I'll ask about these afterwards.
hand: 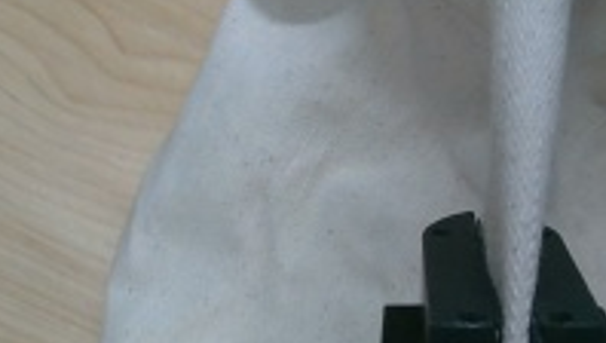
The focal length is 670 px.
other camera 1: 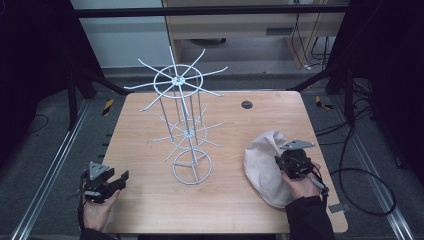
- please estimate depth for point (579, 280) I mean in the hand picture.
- around 8.4 cm
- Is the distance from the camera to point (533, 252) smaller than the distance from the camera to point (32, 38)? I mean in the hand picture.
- yes
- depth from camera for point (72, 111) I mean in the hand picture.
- around 24.5 cm
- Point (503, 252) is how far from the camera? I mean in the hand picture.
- around 8.4 cm
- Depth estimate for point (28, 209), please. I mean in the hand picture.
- around 22.7 cm
